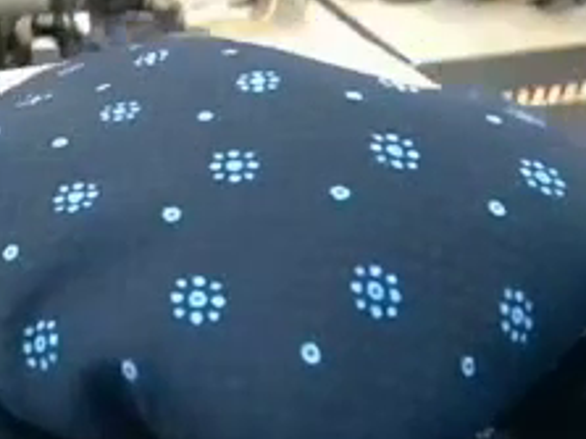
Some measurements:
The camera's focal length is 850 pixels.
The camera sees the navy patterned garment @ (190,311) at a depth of 7.8 cm.
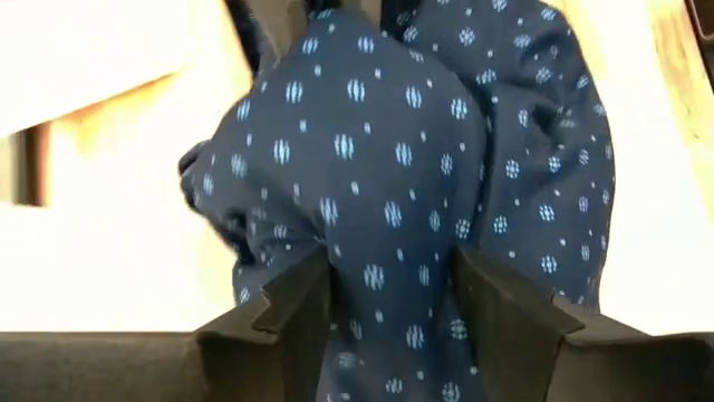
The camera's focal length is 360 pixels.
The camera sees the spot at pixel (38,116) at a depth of 40.9 cm.
